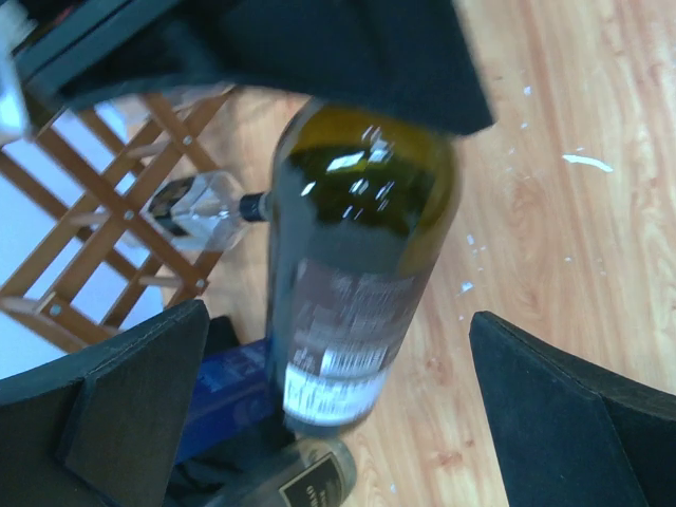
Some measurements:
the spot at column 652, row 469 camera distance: 6.1 centimeters
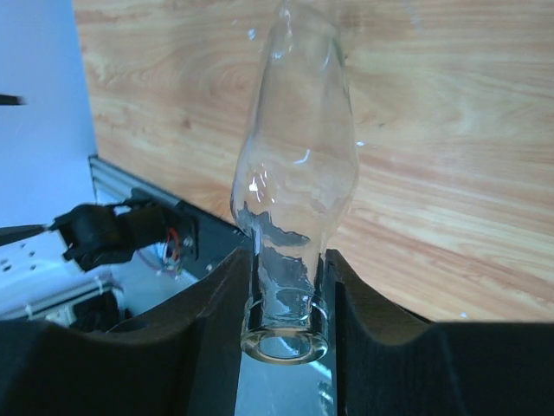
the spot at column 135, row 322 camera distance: 7.6 centimeters
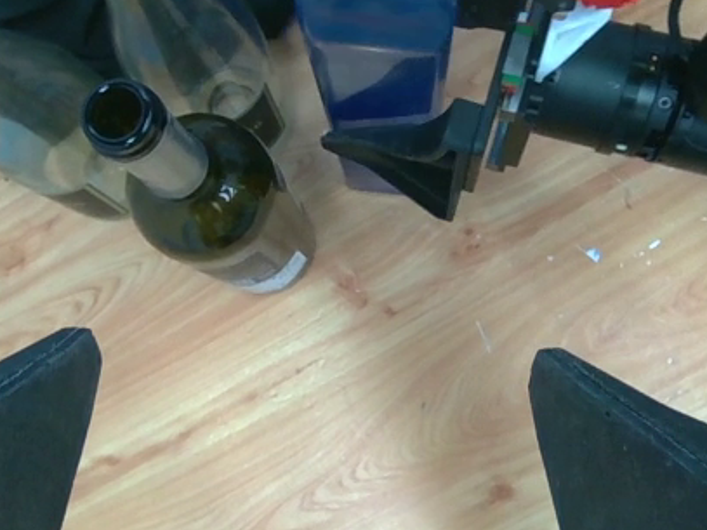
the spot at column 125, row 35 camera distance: 36.7 centimeters
